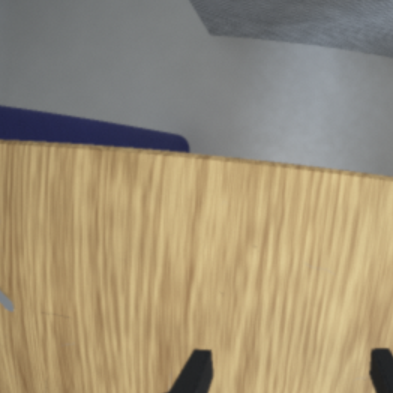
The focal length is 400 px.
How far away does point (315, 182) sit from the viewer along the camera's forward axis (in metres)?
0.19

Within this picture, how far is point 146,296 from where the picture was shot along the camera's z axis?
0.691ft

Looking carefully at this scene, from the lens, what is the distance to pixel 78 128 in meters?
0.51

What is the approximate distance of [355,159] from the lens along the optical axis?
102.7 centimetres

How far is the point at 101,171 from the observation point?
8.21 inches

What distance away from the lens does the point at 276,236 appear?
0.633 ft

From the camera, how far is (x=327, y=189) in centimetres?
18.6

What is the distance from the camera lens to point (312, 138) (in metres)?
1.04
